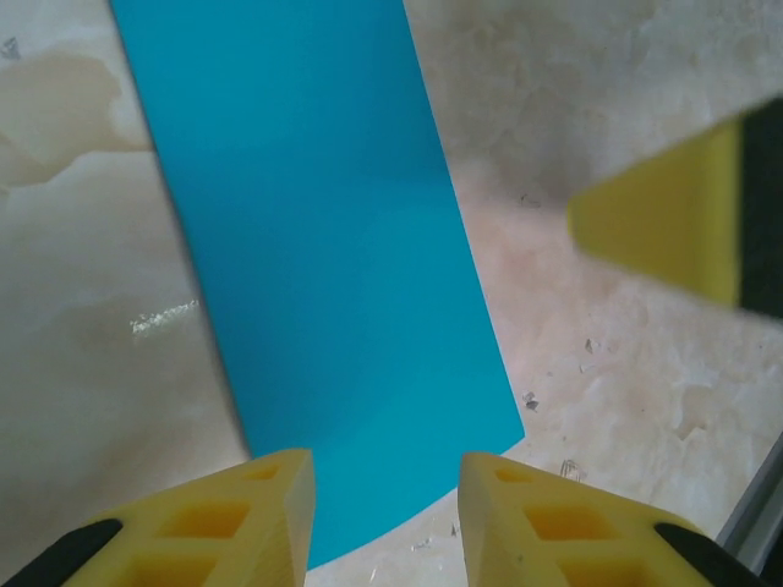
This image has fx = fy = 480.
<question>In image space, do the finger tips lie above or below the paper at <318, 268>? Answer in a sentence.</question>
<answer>In the image, the finger tips are below the paper at <318, 268>.</answer>
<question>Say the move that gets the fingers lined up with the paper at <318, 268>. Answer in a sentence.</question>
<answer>In its own frame, the gripper should go toward the paper at <318, 268> by 0.021 metres left and 0.016 metres up.</answer>
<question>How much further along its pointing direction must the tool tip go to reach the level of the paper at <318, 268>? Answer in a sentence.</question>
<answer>The approach-axis offset between the TCP and the paper at <318, 268> is 0.064 metres.</answer>
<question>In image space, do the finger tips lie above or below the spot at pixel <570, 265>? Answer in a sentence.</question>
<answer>The finger tips appear below the spot at pixel <570, 265> in the photo.</answer>
